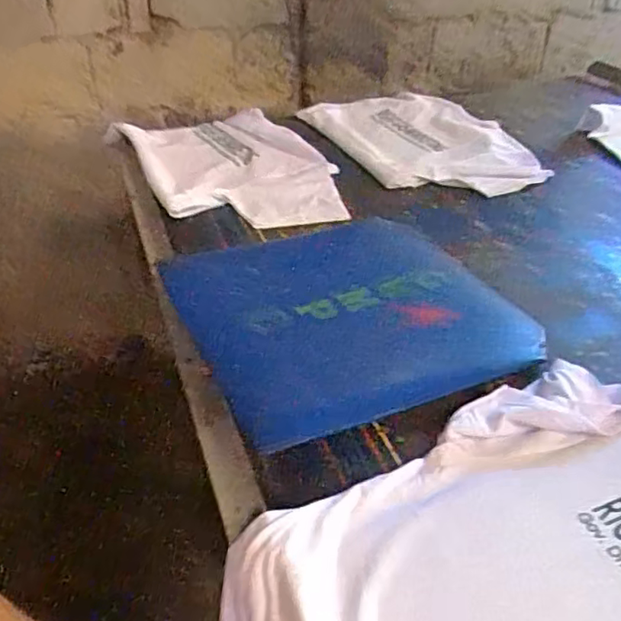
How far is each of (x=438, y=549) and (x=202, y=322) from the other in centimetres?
44.3

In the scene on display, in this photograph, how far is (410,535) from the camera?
1.799ft

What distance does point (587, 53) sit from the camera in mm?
1868

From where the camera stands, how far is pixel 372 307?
30.95 inches

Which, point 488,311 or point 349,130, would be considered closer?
point 488,311

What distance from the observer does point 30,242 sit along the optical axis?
1791 millimetres

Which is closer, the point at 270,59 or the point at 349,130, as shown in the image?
the point at 349,130

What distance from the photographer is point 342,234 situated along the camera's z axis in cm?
94.8

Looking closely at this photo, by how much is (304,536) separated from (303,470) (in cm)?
9.2

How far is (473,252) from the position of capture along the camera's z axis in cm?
93.3

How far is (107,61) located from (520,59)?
4.104ft

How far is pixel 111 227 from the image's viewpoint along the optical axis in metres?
1.762

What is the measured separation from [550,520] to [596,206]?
0.684 meters

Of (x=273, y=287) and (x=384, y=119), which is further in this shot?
(x=384, y=119)

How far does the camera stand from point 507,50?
188.9cm

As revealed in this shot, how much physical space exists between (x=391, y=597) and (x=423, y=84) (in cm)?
184.8

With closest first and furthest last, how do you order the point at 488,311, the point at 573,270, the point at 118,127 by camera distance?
the point at 488,311
the point at 573,270
the point at 118,127

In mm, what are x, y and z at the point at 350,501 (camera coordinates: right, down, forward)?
(38, 182, 575)

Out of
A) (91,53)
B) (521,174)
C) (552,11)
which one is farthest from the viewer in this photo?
(552,11)

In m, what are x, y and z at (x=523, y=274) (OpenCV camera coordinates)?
(0.312, -0.053, 0.886)

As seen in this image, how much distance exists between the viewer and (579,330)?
2.561 feet

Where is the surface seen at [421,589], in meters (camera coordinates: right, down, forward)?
(0.094, 0.235, 0.511)

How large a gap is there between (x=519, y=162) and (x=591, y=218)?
188 millimetres
